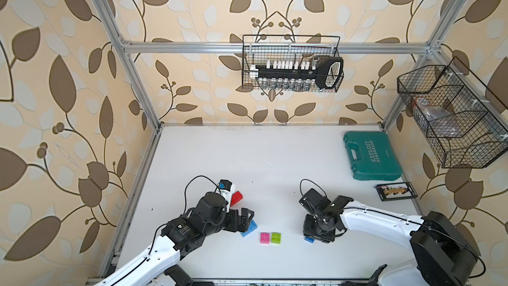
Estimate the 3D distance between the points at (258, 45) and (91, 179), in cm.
75.4
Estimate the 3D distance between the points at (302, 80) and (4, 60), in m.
0.798
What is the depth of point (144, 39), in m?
0.934
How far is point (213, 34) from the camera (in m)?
0.909
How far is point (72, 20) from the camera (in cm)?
72.7
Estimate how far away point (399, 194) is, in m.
0.953
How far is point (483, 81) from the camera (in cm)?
70.8
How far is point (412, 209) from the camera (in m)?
0.947
